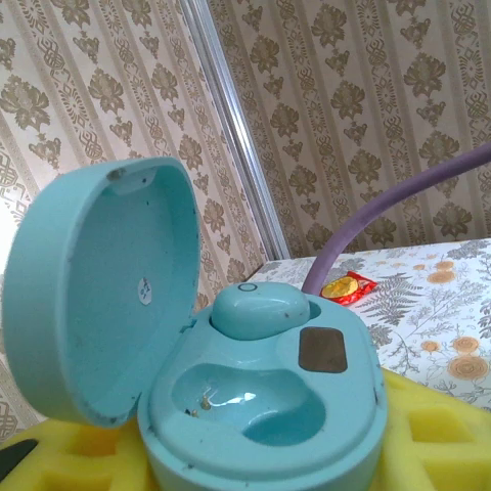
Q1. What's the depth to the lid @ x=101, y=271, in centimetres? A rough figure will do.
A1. Roughly 7 centimetres.

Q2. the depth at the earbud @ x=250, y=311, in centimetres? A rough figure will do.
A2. Depth: 8 centimetres.

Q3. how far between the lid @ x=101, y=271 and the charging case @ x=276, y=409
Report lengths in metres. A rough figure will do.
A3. Roughly 0.04 metres.

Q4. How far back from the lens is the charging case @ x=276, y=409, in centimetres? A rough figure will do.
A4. Its depth is about 7 centimetres.

